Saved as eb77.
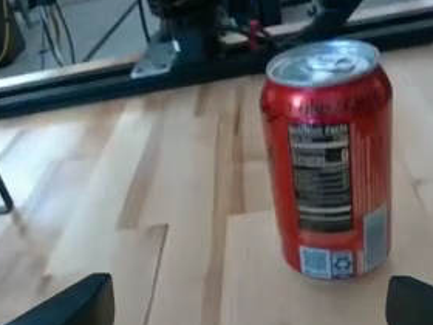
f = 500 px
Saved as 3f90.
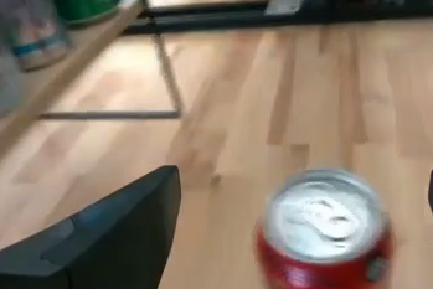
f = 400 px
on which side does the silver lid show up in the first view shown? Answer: Right
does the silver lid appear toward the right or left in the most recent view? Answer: Right
